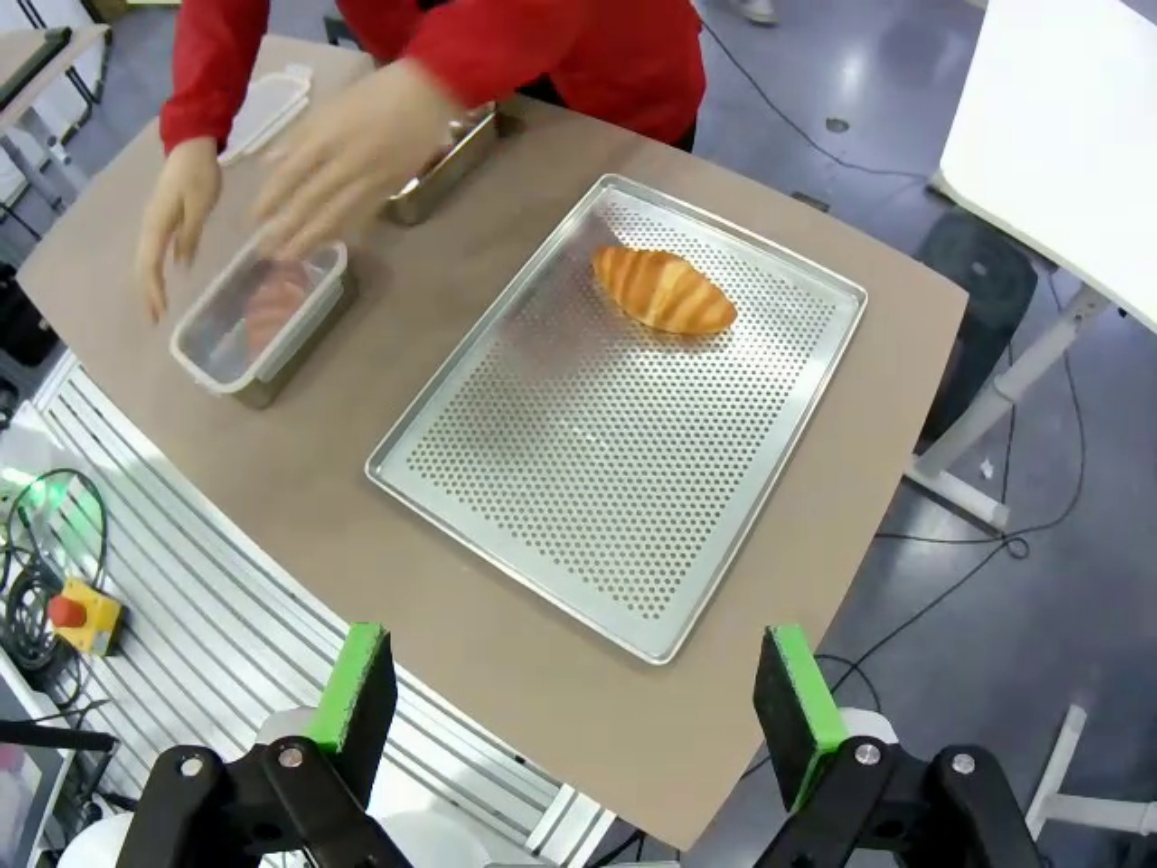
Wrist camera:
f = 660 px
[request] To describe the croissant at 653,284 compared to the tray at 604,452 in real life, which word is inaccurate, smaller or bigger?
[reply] bigger
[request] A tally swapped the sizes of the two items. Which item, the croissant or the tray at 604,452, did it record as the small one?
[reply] the tray
